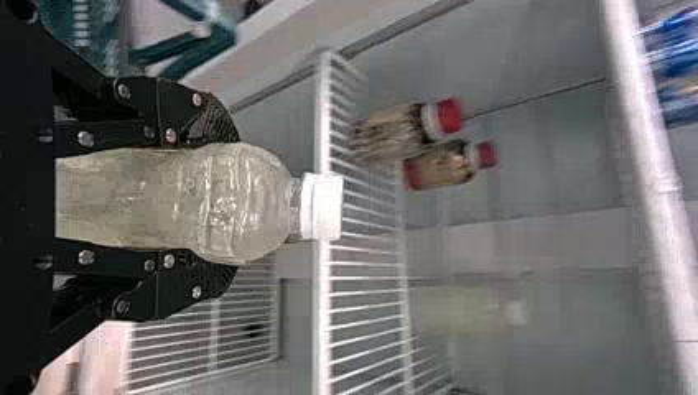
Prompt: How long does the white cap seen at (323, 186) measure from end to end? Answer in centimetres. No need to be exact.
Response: 3

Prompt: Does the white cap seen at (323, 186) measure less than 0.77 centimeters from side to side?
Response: no

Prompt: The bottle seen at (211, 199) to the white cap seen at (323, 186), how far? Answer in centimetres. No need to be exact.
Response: 5

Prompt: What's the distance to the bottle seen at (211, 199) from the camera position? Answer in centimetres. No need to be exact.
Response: 14

